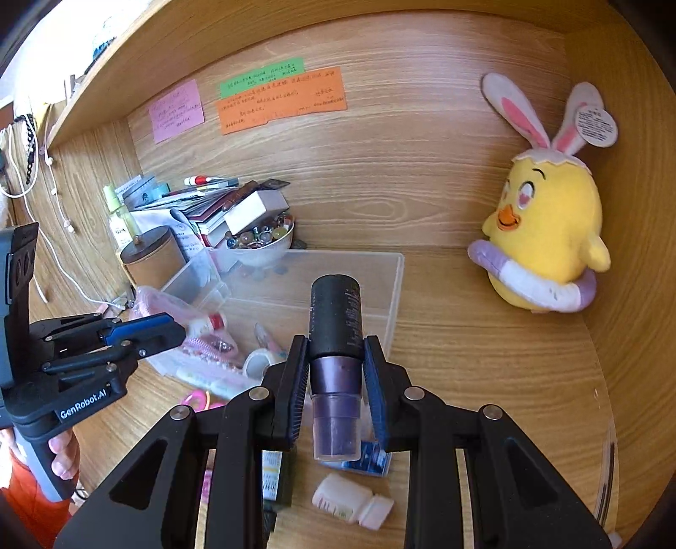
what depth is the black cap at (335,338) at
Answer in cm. Estimated at 11.1 cm.
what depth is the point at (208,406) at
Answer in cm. Estimated at 19.7 cm.
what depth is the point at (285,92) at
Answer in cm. Estimated at 29.1 cm.
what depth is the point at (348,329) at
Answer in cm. Estimated at 11.5 cm.
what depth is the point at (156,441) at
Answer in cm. Estimated at 4.9 cm.
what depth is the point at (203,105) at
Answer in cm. Estimated at 32.3 cm.
